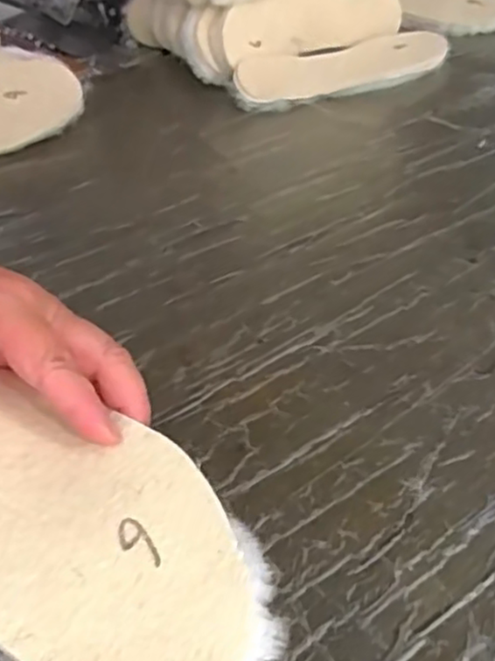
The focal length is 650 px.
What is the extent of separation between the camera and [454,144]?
2.187 ft

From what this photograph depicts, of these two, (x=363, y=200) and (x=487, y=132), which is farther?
(x=487, y=132)

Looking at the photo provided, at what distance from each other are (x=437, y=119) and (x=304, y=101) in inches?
6.13

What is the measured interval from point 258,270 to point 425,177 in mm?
209

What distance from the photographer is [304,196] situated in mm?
618

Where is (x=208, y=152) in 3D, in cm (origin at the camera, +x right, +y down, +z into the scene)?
(-3.2, -18.5, 70.8)

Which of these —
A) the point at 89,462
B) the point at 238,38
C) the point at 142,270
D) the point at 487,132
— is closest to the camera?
the point at 89,462

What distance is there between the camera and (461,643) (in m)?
0.290

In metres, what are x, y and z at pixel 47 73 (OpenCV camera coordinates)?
(-0.204, -0.276, 0.766)

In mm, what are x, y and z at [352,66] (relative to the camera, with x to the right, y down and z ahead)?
(138, -327, 809)

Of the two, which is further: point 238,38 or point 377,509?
point 238,38

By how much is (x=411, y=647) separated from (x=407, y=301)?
0.873ft

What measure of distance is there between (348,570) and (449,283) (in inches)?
10.12

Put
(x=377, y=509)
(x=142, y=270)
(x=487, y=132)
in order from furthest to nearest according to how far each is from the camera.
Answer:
(x=487, y=132) → (x=142, y=270) → (x=377, y=509)

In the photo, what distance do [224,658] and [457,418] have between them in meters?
0.227

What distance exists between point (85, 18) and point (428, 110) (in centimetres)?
59.5

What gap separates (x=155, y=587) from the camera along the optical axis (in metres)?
0.251

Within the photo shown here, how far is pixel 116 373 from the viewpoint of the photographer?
32.0 cm

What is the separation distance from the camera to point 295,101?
2.489 feet

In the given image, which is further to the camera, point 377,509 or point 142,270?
point 142,270

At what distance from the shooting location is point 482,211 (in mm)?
569

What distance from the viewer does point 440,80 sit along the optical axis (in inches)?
30.80

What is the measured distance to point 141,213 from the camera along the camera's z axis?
2.066 feet
